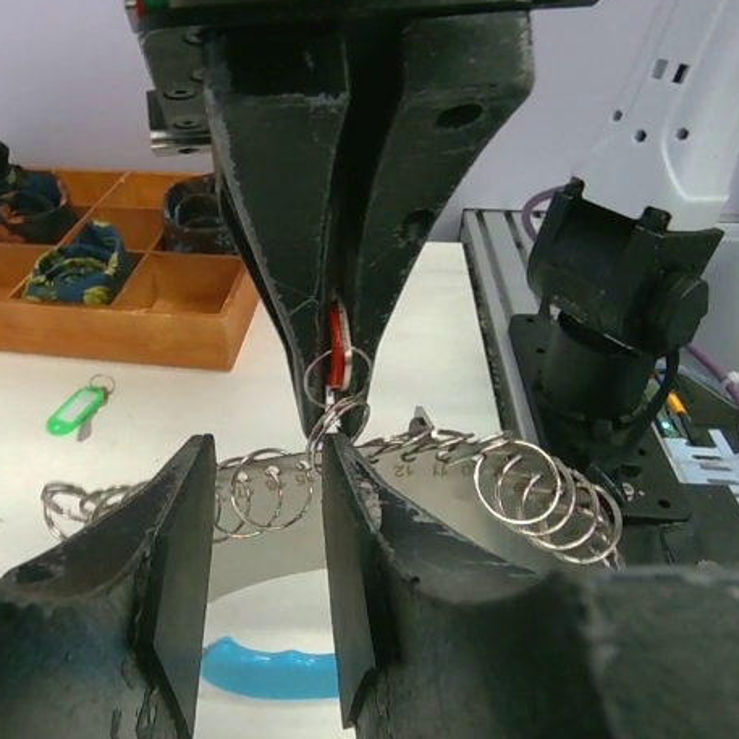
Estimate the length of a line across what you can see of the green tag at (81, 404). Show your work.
Actual size ≈ 4.9 cm
Edge pixels: (52, 434), (100, 386)
Size in pixels = √((100 − 52)² + (434 − 386)²) = 68 px
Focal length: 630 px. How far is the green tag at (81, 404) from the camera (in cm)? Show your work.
Depth = focal length × actual size / size in pixels = 630 × 4.9 / 68 = 45.4 cm
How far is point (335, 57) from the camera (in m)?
0.094
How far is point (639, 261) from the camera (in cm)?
31.0
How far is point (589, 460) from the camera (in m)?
0.375
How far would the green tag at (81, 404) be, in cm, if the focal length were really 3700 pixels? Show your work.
Depth = focal length × actual size / size in pixels = 3700 × 4.9 / 68 = 266.6 cm
